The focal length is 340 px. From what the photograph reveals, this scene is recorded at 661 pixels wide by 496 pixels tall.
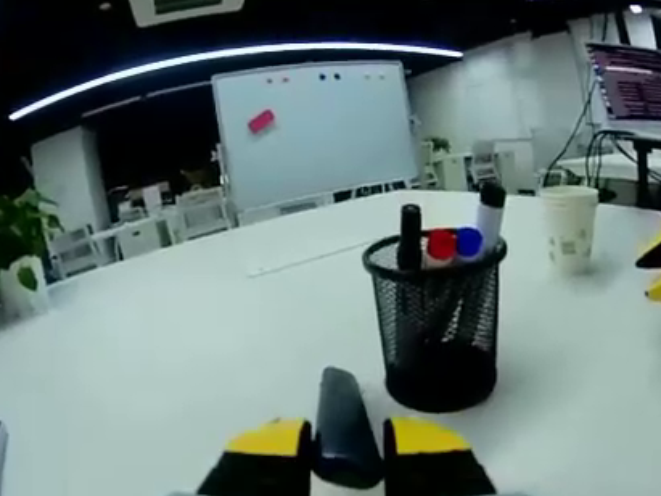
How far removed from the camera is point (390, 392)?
0.21 metres

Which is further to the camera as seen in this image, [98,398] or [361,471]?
[98,398]

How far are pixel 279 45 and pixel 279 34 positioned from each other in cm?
15.8

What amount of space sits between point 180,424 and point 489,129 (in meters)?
5.78

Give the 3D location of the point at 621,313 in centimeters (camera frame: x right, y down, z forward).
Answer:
(26.2, 5.8, 21.7)

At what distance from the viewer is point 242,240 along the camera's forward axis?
0.90 meters

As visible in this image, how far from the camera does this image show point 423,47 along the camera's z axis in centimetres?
458.5

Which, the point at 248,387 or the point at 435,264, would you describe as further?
the point at 248,387

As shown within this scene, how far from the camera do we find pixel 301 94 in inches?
52.79

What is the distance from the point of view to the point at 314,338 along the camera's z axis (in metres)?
0.32

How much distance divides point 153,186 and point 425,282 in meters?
6.12

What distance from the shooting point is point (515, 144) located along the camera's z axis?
4348mm

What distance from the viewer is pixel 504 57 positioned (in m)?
4.24

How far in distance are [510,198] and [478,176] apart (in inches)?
156.58

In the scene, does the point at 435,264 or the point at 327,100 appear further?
the point at 327,100

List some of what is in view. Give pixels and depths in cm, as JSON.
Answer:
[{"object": "pen holder", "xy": [436, 322], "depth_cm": 16.9}]

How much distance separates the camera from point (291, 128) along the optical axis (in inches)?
53.25

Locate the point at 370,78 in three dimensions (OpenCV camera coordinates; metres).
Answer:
(0.179, -0.791, 1.428)
